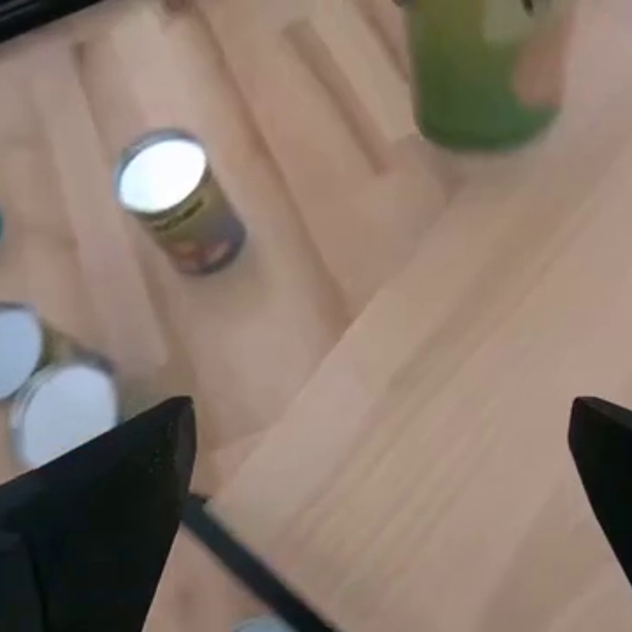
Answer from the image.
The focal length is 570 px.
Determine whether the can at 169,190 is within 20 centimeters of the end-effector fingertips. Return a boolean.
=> false
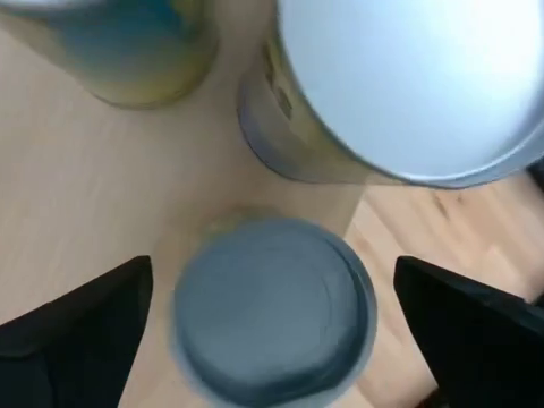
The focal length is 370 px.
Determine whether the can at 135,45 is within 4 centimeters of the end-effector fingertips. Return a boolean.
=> false
